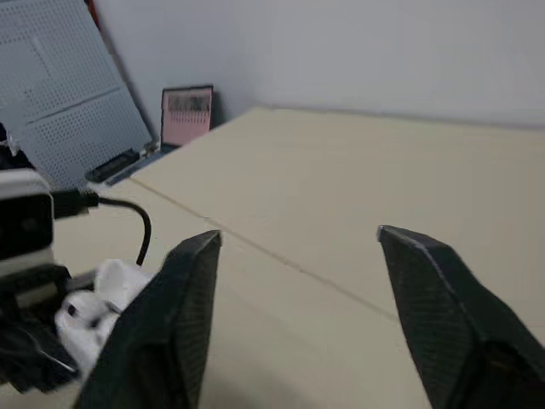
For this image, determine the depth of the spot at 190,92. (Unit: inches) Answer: 43.3 in
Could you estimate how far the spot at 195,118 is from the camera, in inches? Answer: 43.0 in
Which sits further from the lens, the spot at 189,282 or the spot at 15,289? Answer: the spot at 15,289
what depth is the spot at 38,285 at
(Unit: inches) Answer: 7.4 in
